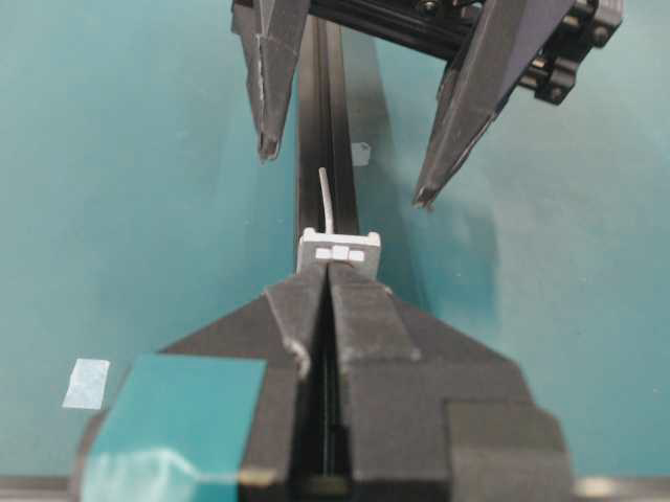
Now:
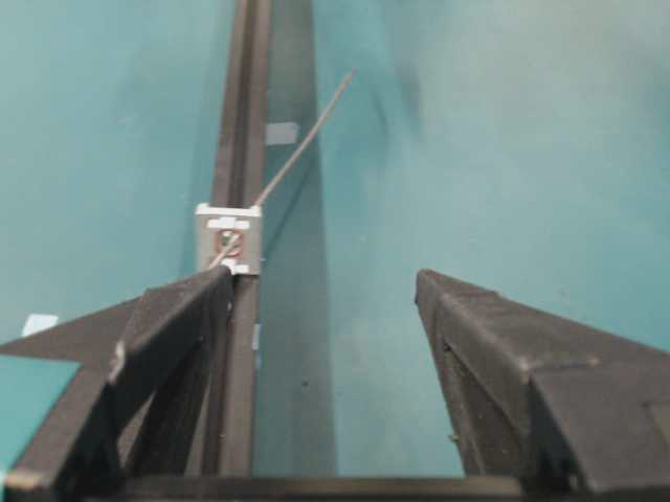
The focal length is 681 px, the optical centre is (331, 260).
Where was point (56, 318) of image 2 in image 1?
[108, 363]
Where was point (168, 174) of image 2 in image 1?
[231, 197]
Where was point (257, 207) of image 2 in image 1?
[375, 234]
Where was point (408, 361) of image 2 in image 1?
hidden
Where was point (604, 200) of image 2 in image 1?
out of view
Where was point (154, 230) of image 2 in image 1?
[220, 261]
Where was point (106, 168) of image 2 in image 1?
[161, 190]
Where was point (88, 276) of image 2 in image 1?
[146, 314]
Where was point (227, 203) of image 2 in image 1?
[318, 230]
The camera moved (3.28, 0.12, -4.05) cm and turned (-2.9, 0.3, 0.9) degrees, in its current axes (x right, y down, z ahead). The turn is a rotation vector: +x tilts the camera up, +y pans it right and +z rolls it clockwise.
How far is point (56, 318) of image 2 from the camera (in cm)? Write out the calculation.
In image 1: (108, 363)
Lens distortion: small
Without the rotation = (108, 363) rotated by (2.9, -0.3, -0.9) degrees = (107, 332)
Parallax in x = 107 - 56 = 51 px
Pixels from centre = 107 - 331 = -224 px
Depth = (focal length · move right - pixels from centre · move ahead) / parallax = (681 · 3.28 - (-224) · (-4.05)) / 51 = (2233.68 - 907.2) / 51 = 1326.48 / 51 = 26.0 cm
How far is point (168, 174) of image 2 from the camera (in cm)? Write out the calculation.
In image 1: (231, 197)
Lens distortion: small
Without the rotation = (231, 197) rotated by (2.9, -0.3, -0.9) degrees = (225, 164)
Parallax in x = 225 - 168 = 57 px
Pixels from centre = 225 - 331 = -106 px
Depth = (focal length · move right - pixels from centre · move ahead) / parallax = (681 · 3.28 - (-106) · (-4.05)) / 57 = (2233.68 - 429.3) / 57 = 1804.38 / 57 = 31.7 cm
